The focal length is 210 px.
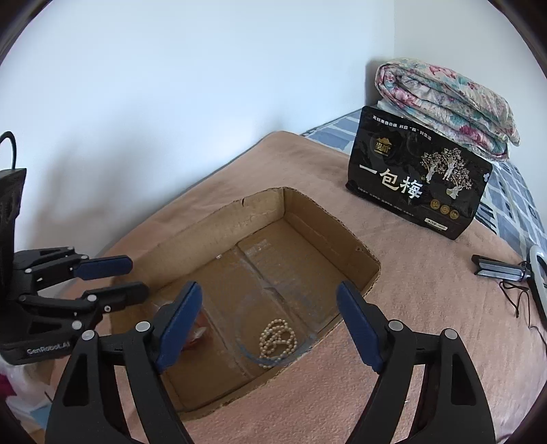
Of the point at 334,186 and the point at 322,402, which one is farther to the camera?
the point at 334,186

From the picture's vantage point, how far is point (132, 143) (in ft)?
0.868

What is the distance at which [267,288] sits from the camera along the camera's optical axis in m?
0.234

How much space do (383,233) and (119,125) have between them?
1.420 ft

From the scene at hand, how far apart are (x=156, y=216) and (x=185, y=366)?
254mm

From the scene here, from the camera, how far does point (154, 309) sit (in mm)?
218

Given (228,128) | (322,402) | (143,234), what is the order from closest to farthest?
1. (322,402)
2. (143,234)
3. (228,128)

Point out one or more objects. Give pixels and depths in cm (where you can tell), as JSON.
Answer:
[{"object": "coiled pearl necklace", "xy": [277, 342]}, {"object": "black snack pouch", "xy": [417, 178], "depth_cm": 25.4}, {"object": "folded floral quilt", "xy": [444, 99]}, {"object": "open cardboard box", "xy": [212, 225], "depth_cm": 24.5}]

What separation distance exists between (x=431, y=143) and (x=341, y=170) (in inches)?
7.49

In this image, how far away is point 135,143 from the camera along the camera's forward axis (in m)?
0.270

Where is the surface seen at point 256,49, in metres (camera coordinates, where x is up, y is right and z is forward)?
(0.364, -0.025, 0.317)

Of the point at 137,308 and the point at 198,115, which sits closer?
the point at 137,308

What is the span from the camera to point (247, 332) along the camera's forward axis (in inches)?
7.90

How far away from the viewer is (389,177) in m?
0.279

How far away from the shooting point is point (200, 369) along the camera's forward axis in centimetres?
17.4

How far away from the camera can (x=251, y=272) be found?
0.822ft

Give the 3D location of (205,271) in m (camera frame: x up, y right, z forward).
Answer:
(-0.057, -0.080, 0.255)

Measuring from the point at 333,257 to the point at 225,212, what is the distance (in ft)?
0.461
